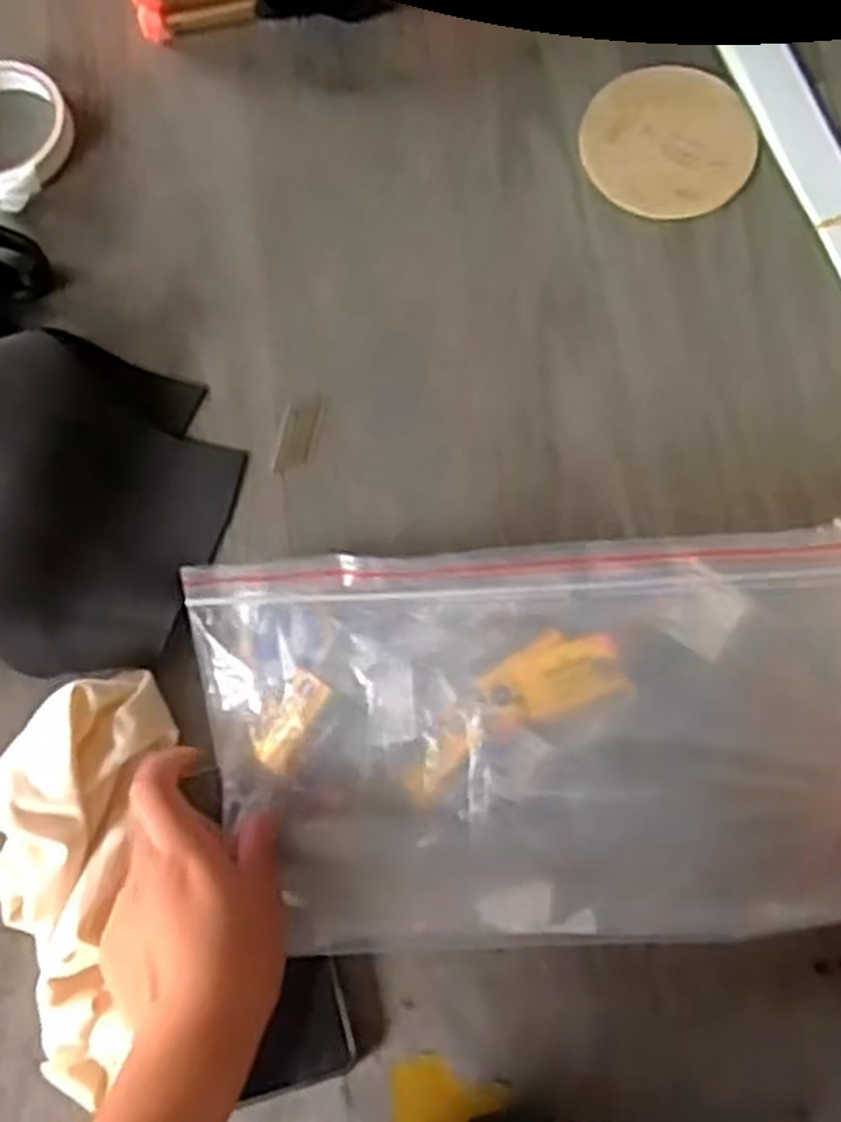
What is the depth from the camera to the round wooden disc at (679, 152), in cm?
62.4
